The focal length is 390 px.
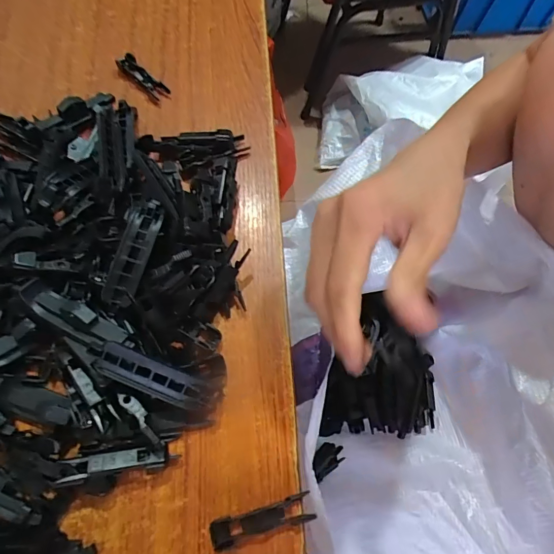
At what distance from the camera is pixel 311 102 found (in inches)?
41.69

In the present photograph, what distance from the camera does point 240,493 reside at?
0.710ft

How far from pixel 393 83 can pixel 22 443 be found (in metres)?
0.997

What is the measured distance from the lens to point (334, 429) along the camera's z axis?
39.2 centimetres

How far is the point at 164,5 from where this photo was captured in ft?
1.190

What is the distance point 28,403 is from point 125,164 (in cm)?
16.6

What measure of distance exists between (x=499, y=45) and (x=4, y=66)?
147.6cm

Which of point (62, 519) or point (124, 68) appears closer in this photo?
point (62, 519)

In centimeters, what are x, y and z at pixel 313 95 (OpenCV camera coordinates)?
(9.7, -48.6, 103.7)

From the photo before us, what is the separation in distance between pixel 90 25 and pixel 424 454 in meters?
0.497

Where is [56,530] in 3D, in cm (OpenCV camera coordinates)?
(-11.8, 13.5, 20.7)

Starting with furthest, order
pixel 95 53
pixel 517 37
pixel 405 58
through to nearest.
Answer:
pixel 517 37 → pixel 405 58 → pixel 95 53

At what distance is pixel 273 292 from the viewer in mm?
262

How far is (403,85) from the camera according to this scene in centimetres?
91.8

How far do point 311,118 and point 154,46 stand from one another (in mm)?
799

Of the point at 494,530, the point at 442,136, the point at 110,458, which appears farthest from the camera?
the point at 494,530

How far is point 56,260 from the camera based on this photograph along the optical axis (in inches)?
9.31

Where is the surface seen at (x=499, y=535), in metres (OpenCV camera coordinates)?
(0.169, 0.197, 0.295)

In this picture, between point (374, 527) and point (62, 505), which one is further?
point (374, 527)

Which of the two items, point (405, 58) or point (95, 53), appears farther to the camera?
point (405, 58)

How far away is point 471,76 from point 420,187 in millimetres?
950

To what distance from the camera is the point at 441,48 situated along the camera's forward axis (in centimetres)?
96.7

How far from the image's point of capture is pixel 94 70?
13.07 inches
